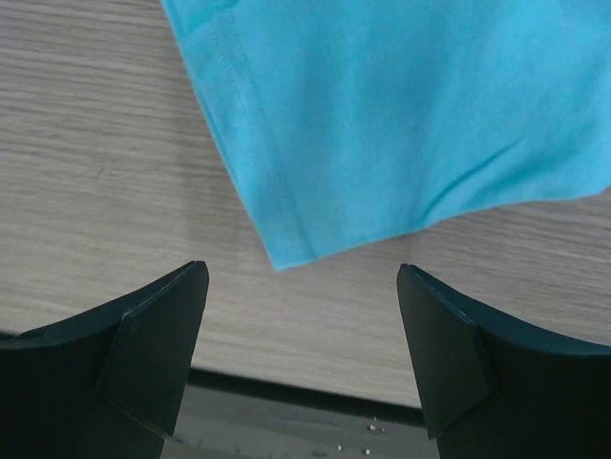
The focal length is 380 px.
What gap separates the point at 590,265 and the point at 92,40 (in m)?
0.211

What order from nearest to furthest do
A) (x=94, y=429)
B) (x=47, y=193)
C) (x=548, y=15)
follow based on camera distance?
(x=94, y=429) < (x=548, y=15) < (x=47, y=193)

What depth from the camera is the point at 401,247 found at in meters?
0.159

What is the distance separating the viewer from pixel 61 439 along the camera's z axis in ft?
0.224

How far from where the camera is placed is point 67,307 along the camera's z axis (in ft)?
0.677

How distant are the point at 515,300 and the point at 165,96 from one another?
0.556ft

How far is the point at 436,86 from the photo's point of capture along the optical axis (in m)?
0.123

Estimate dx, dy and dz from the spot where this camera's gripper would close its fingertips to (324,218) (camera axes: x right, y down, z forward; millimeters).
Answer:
(10, -22, 5)

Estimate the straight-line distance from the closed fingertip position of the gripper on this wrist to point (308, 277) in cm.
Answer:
2.5

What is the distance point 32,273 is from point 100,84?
0.388 feet

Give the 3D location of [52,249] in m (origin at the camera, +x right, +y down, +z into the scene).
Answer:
(-0.127, 0.010, 0.185)

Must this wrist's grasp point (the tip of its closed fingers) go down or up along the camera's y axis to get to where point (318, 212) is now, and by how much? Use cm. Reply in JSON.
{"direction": "up", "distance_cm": 2.5}

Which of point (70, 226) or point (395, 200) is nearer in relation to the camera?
point (395, 200)

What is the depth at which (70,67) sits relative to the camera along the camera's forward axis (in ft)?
0.449

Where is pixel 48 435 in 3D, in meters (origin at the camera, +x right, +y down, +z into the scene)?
(-0.045, 0.036, 0.065)

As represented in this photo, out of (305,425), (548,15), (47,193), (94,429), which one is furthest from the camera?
(305,425)

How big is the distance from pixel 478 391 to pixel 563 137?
3.70 inches

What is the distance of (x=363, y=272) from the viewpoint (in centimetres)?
16.8

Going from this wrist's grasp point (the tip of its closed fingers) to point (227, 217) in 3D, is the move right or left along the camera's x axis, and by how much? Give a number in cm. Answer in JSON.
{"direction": "left", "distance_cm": 3.2}

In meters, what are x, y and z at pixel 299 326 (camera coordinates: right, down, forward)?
(-0.004, 0.050, 0.191)

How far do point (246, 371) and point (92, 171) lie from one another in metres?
0.134

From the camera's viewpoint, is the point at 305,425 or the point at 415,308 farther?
the point at 305,425

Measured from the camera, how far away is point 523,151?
13.0 centimetres

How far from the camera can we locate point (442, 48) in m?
0.117

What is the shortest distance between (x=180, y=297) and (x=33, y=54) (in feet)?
0.347

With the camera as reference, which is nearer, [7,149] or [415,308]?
[415,308]

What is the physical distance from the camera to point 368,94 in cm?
12.8
